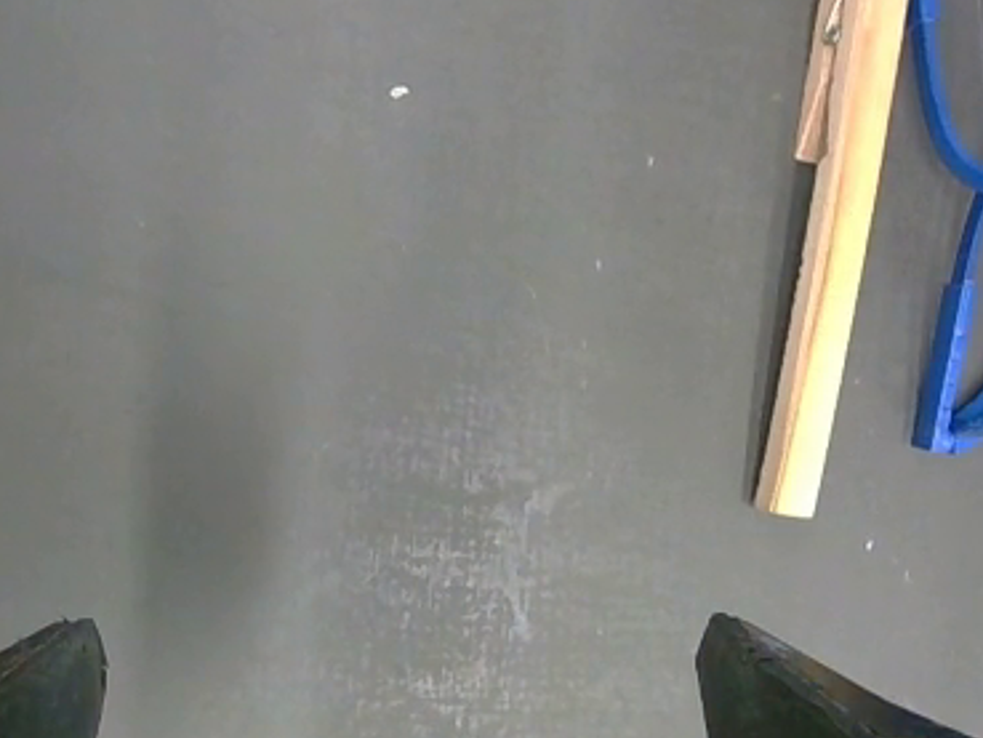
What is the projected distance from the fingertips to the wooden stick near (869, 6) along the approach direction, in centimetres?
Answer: 16.4
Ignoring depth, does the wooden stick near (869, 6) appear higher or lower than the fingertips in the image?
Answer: higher
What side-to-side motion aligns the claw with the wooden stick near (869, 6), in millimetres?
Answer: 109 right
